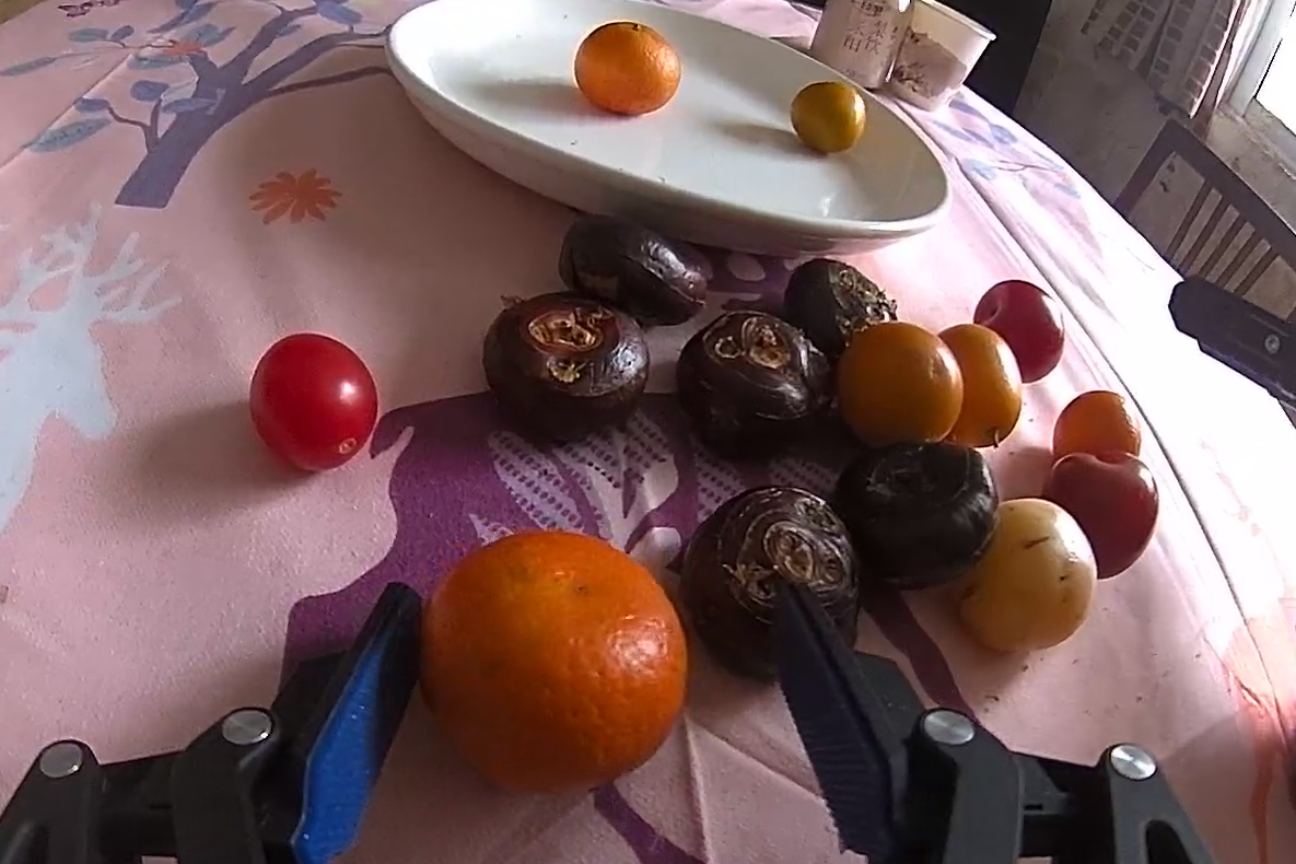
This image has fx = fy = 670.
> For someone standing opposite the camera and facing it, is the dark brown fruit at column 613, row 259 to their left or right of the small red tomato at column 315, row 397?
left
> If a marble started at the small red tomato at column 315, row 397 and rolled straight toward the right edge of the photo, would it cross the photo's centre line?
yes
